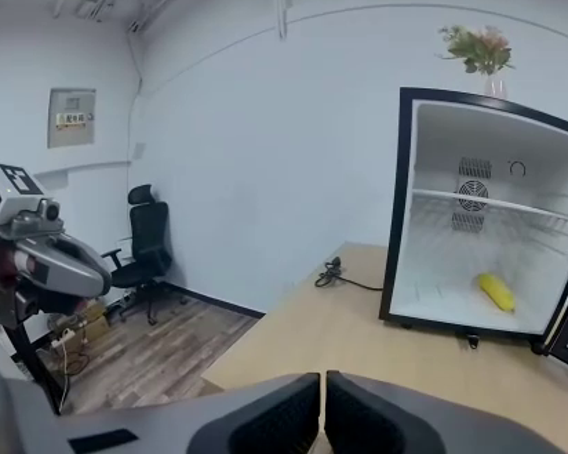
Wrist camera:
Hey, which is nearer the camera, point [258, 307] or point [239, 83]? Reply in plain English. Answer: Point [239, 83] is in front.
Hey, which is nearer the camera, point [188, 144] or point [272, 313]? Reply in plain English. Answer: Point [272, 313] is in front.
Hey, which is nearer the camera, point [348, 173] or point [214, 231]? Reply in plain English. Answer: Point [348, 173] is in front.
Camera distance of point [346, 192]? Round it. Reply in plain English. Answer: 1.1 metres.
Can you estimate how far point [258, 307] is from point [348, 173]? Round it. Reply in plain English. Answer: About 1.2 metres, straight-line.
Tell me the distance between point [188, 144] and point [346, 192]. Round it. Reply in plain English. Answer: Just about 1.4 metres.
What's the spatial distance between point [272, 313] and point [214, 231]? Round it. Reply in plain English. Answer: About 1.3 metres.
